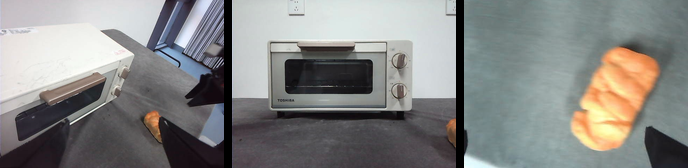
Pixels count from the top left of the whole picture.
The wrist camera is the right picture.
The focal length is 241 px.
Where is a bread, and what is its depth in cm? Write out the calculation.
Pixel: (615, 98)
Edges: (589, 147), (637, 53)
Size in pixels = √((637 - 589)² + (147 - 53)²) = 106 px
True size ≈ 10.5 cm
Distance = focal length × true size / size in pixels = 241 × 10.5 / 106 = 23.9 cm
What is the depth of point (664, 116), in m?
0.25
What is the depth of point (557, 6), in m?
0.31
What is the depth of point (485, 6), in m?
0.35
